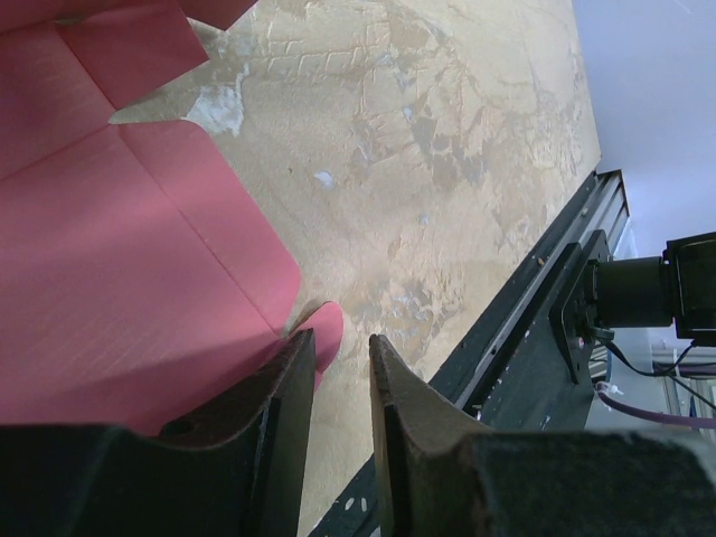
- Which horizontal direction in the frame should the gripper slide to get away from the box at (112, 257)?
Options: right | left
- right
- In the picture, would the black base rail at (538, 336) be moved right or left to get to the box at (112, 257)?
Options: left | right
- left
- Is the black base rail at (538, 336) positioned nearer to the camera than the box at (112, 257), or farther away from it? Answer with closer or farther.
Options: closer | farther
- farther
